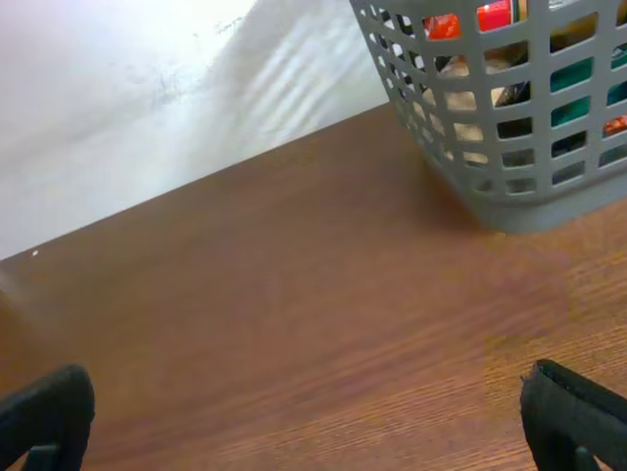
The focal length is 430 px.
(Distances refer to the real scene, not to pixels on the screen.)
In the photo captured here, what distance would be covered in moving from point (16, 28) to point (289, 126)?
13.56 inches

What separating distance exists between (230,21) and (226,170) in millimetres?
197

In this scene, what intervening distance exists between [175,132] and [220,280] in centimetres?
27.6

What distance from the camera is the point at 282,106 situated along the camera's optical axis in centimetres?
58.4

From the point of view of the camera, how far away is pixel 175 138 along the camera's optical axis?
597 mm

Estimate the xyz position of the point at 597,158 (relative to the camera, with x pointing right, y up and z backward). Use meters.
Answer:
(0.183, 0.049, -0.268)

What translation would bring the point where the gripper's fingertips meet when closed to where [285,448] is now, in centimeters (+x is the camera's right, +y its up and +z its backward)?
(-1.7, -9.5, -16.2)

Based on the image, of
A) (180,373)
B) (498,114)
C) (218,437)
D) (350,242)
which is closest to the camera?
(498,114)

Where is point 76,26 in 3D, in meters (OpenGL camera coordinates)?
(-0.283, 0.249, -0.505)

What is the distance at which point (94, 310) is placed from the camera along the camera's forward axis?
0.46 meters

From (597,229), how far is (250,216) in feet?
1.10

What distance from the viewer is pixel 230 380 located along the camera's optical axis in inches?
12.35

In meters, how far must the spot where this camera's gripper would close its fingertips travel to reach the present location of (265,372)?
0.23

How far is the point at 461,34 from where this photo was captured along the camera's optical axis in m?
0.21

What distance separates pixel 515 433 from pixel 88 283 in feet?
1.58

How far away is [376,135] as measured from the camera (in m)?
0.53

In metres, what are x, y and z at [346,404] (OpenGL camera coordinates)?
(0.021, -0.105, -0.263)

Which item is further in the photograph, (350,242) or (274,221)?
(274,221)

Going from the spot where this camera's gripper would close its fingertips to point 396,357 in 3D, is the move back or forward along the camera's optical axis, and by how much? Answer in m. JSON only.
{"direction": "forward", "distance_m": 0.180}

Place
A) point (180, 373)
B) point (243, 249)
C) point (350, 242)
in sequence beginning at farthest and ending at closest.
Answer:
point (243, 249) > point (350, 242) > point (180, 373)

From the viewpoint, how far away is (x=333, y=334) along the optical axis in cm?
31.0

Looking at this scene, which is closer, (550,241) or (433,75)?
(433,75)

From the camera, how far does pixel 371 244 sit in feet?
1.22

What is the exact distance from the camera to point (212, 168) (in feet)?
2.06

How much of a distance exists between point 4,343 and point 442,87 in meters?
0.53

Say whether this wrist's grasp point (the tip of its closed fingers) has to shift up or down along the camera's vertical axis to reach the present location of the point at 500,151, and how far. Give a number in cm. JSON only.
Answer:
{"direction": "up", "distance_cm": 8.7}

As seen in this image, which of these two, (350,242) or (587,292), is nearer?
(587,292)
